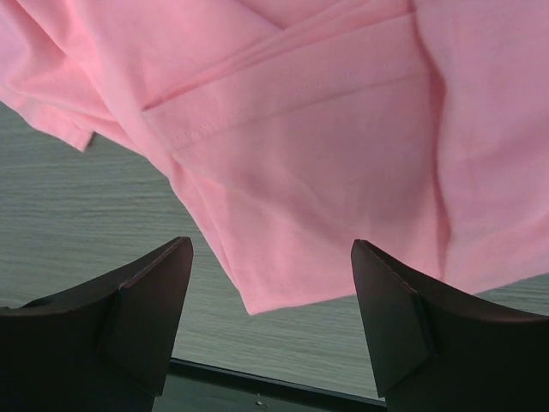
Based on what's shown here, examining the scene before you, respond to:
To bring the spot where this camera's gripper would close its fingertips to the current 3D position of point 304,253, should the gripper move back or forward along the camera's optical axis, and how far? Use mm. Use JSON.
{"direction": "forward", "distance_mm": 43}

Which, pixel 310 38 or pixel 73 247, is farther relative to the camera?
pixel 73 247

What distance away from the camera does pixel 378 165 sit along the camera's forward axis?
16.1cm

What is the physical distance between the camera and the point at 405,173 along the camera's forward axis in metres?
0.158

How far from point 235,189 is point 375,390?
157 millimetres

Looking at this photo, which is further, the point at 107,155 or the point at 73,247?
the point at 73,247

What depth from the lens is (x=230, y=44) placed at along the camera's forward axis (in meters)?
0.159

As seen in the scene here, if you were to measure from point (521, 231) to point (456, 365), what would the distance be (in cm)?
11.8

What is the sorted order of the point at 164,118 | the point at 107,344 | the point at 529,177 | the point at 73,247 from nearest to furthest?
the point at 107,344
the point at 529,177
the point at 164,118
the point at 73,247

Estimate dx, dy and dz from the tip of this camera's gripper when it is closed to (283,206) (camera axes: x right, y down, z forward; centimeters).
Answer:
(0.7, -1.8, 3.6)

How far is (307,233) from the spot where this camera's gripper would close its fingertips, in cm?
4.3

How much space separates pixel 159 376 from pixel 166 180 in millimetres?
122

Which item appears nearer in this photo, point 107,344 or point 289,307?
point 107,344

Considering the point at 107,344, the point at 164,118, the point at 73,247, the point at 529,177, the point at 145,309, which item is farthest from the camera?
the point at 73,247

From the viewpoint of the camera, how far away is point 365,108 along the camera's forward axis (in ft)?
0.503

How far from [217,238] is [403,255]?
109 millimetres

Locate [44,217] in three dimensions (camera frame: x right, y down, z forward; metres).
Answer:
(-0.179, 0.009, 0.257)

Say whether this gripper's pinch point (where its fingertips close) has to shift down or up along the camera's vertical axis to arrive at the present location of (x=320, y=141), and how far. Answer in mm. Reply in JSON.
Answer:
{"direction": "up", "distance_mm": 50}

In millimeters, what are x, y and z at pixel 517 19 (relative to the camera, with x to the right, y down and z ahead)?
(90, -70, 124)

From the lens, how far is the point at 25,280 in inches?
11.71

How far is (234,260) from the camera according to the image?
0.691ft

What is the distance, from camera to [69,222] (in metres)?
0.250

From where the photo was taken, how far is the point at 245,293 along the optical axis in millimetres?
217

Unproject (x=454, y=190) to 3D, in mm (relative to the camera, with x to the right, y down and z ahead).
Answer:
(82, -7, 154)

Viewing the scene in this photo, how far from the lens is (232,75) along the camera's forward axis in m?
0.165

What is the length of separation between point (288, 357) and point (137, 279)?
0.542 ft

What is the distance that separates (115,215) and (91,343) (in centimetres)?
17.8
